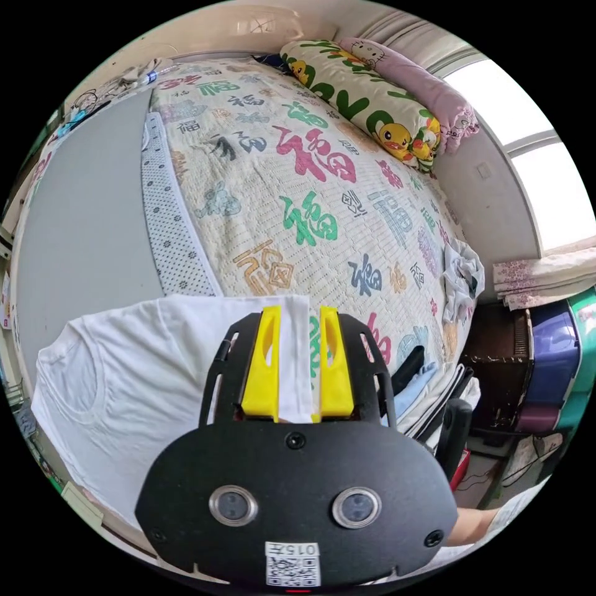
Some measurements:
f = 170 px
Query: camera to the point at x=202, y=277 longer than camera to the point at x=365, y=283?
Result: no
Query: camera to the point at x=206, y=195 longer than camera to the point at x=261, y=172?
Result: no
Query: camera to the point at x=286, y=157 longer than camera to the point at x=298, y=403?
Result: yes
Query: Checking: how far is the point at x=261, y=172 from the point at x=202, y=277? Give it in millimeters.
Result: approx 257 mm
